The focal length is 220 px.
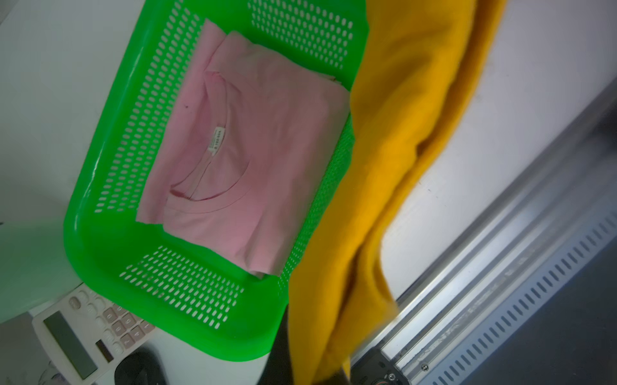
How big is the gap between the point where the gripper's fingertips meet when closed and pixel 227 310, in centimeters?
21.5

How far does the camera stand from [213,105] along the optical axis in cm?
28.7

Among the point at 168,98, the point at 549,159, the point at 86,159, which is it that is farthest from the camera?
the point at 549,159

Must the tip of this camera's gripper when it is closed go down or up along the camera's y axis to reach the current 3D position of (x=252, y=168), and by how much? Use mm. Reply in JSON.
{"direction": "up", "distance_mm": 76}

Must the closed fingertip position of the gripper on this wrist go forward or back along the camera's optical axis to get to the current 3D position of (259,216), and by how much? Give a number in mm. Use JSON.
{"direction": "forward", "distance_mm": 196}

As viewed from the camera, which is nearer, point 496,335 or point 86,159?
point 86,159

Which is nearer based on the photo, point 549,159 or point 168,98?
point 168,98

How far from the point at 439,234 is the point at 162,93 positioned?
15.88 inches

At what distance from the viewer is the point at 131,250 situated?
270 millimetres

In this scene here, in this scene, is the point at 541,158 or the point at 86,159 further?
the point at 541,158

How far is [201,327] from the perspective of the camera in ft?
0.770

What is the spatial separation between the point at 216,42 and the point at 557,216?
51.1cm

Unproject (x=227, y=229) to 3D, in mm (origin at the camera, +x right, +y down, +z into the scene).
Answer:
(-106, 50, 296)

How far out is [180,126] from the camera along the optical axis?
0.282 meters

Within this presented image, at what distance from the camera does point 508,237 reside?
0.306 metres

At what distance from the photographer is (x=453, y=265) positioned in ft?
1.026

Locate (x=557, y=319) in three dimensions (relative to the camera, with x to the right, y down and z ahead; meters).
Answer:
(0.360, 0.174, 0.307)

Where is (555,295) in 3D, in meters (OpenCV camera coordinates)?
(0.356, 0.141, 0.305)

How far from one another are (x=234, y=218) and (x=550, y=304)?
460 millimetres

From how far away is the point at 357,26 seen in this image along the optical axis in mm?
222

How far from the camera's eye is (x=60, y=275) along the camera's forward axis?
0.281 metres

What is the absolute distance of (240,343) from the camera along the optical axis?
231 millimetres

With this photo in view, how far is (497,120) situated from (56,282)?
0.625 meters

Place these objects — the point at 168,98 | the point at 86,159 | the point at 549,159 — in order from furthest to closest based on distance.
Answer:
the point at 549,159 > the point at 168,98 > the point at 86,159

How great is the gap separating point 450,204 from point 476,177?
51 millimetres

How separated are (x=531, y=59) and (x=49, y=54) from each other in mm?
696

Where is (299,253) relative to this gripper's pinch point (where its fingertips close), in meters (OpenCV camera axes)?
(-0.008, 0.025, 0.179)
